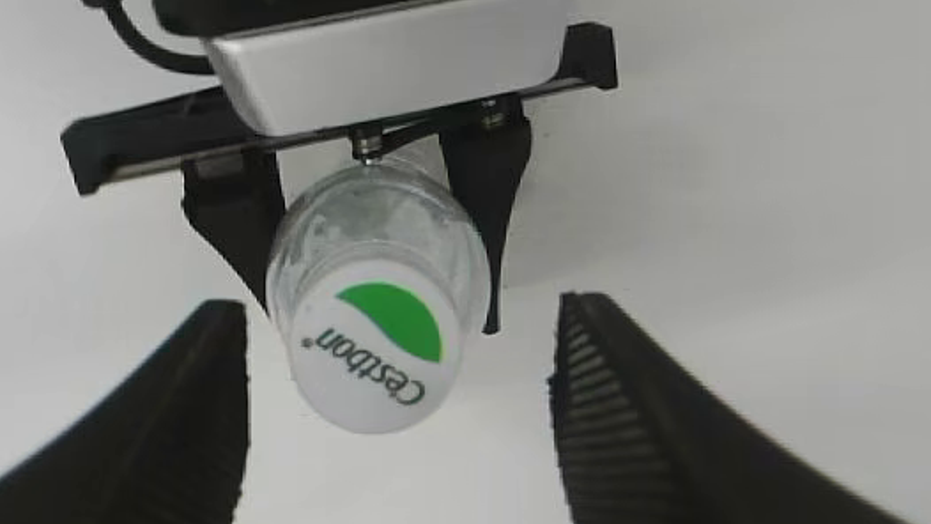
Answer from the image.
Operator: gripper pushed 60 millimetres where it points... still short of the cap at (367, 346)?
Robot: Nope.
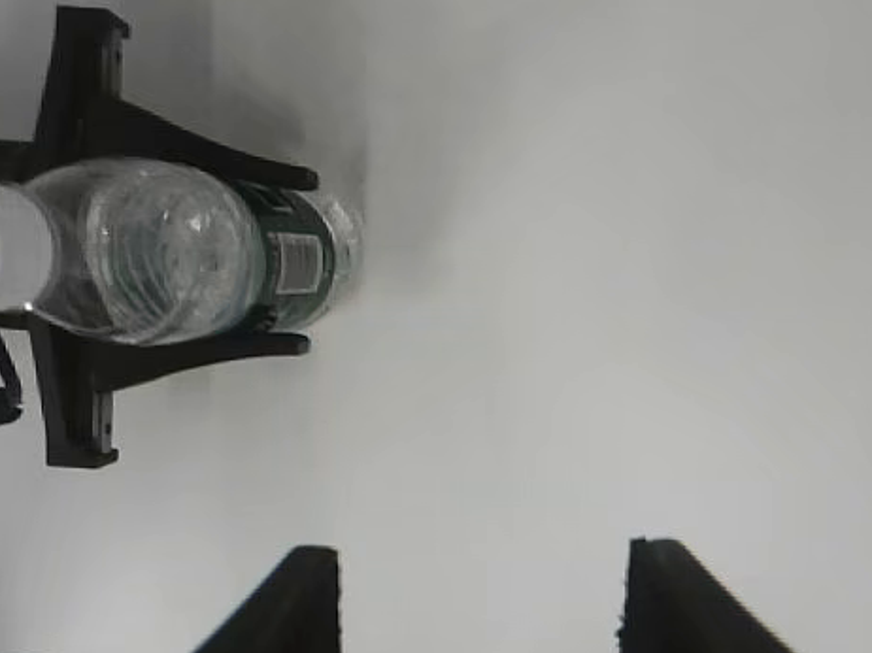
Operator: gripper pushed 340 millimetres where it points... still short of the bottle at (187, 246)?
Robot: Nope.
